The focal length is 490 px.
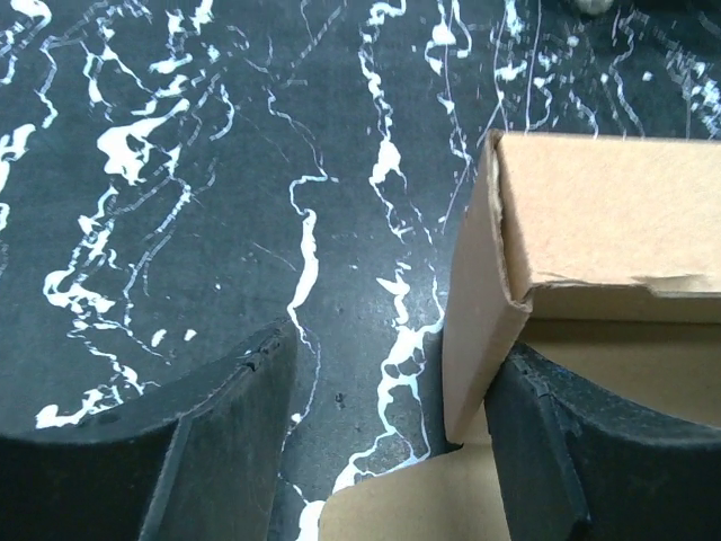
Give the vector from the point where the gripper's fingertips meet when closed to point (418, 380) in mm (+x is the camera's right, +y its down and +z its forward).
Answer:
(14, 22, 31)

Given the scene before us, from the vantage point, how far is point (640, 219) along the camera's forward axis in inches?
4.13

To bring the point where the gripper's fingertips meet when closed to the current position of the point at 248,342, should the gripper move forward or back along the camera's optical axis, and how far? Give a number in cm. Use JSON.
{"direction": "back", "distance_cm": 2.1}

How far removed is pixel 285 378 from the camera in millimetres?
139

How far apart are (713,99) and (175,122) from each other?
0.964 feet

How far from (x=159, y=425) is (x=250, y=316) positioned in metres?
0.122

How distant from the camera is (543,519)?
0.086m

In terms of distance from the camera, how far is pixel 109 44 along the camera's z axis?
0.283 meters

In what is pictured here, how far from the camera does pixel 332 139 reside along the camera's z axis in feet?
0.803

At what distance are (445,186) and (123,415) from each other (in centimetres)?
17.9

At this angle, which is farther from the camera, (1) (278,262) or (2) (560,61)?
(2) (560,61)

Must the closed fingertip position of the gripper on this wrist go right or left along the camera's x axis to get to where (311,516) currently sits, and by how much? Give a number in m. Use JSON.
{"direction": "left", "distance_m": 0.023}

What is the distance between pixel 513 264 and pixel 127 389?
14.5cm

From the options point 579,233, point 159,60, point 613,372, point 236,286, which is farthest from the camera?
point 159,60

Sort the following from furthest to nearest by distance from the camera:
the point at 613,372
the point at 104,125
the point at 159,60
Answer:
1. the point at 159,60
2. the point at 104,125
3. the point at 613,372

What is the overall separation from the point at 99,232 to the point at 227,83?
0.106 metres

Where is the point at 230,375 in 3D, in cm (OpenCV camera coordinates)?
(-2.6, 2.2, 10.1)

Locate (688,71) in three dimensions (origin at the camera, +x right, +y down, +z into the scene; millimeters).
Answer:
(194, -118, 274)

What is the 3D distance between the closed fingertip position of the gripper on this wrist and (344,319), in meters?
0.046

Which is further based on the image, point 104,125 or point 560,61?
point 560,61

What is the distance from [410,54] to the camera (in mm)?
280

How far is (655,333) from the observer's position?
14.8 centimetres

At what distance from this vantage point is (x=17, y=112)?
25.4 centimetres

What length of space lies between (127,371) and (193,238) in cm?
6.1

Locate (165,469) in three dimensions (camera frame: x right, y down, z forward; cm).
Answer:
(-2.7, 2.7, 6.8)

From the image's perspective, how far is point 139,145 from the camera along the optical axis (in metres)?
0.242

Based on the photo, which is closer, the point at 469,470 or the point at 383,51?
the point at 469,470
